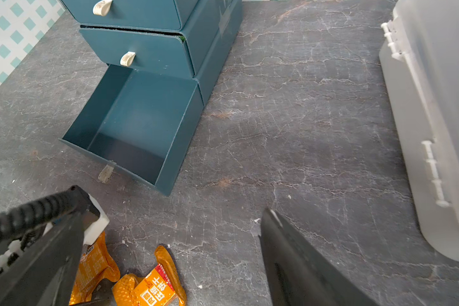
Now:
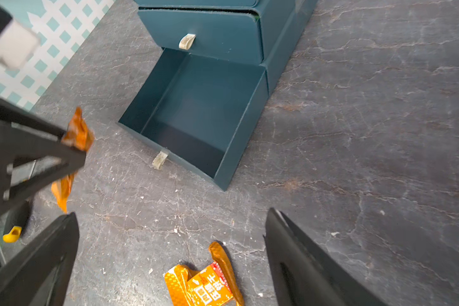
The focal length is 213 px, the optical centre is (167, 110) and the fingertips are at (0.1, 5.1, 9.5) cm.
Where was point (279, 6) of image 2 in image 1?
[203, 30]
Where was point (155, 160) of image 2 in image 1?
[101, 174]
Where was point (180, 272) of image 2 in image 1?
[128, 281]
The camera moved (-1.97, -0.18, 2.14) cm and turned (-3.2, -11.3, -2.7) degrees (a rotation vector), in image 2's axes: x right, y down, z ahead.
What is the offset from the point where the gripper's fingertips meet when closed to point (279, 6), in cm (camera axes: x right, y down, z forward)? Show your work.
Match in image 1: (203, 30)
Lens distortion: small
With the camera's turn undone = (203, 30) rotated by (3.2, 11.3, 2.7) degrees = (254, 14)
Parallax in x = 254 − 279 = -25 px
Pixels from centre = 254 − 167 = 87 px
Depth = (focal length × move right − pixels from centre × move ahead) / parallax = (213 × (-1.97) − 87 × 2.14) / (-25) = (-419.61 − 186.18) / (-25) = -605.79 / (-25) = 24.2 cm
Right of the camera ≈ 12.7 cm
Down from the camera ≈ -11.0 cm
Offset = (right, down, depth) − fingertips = (12.7, -11.0, 24.2) − (0.1, 5.1, 9.5) = (12.6, -16.1, 14.7) cm
Between the fingers? no
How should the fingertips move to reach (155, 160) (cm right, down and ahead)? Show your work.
Match in image 1: (101, 174)
Lens distortion: small
With the camera's turn undone = (101, 174) rotated by (3.2, 11.3, 2.7) degrees = (143, 157)
Parallax in x = 143 − 155 = -12 px
Pixels from centre = 143 − 167 = -24 px
Depth = (focal length × move right − pixels from centre × move ahead) / parallax = (213 × (-1.97) − (-24) × 2.14) / (-12) = (-419.61 − (-51.36)) / (-12) = -368.25 / (-12) = 30.7 cm
Right of the camera ≈ -1.8 cm
Down from the camera ≈ 6.7 cm
Offset = (right, down, depth) − fingertips = (-1.8, 6.7, 30.7) − (0.1, 5.1, 9.5) = (-1.9, 1.6, 21.2) cm
Between the fingers? no
